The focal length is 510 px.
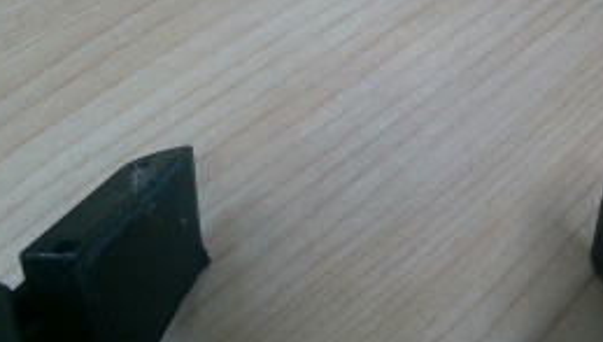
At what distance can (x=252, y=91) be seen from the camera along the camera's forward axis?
0.392ft

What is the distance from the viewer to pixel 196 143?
0.115m

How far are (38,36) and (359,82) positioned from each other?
81 mm

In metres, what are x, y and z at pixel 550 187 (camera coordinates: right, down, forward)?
(0.053, 0.003, 0.103)

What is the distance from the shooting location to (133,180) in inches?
2.99

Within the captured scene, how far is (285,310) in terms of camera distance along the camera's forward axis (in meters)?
0.097

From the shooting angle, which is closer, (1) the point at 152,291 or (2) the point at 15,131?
(1) the point at 152,291

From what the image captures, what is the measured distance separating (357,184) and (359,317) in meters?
0.027

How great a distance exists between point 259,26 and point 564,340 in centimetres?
9.8

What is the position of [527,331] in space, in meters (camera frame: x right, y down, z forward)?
(0.042, 0.030, 0.091)

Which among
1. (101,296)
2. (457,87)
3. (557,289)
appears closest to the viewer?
(101,296)

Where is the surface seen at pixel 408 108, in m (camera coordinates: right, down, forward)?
(0.025, -0.014, 0.114)

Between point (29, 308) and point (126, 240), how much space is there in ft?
0.043

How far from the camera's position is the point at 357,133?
0.112 meters

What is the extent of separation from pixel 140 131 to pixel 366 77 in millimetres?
53

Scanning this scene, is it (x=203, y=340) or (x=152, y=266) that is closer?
(x=152, y=266)

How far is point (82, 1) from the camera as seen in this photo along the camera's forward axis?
0.136m

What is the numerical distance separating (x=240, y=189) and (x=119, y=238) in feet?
0.141

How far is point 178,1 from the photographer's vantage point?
134 millimetres

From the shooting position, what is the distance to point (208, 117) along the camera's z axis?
0.117m

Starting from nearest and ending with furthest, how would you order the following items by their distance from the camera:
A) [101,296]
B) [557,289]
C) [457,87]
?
[101,296] → [557,289] → [457,87]

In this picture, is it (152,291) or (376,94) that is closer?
(152,291)

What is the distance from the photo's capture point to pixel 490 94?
0.114 metres
